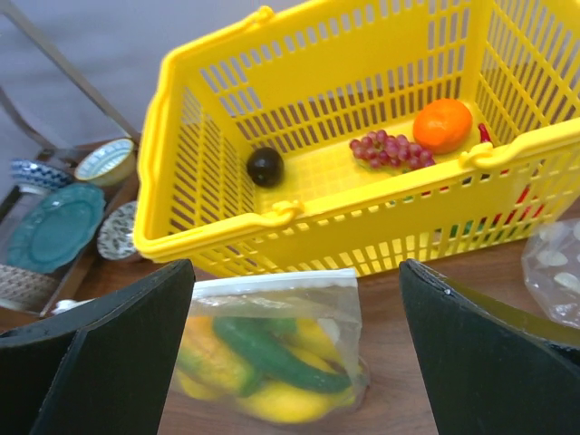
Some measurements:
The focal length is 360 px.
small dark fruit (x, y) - x=265, y=167
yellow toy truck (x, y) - not in frame
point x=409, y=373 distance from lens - 413 mm
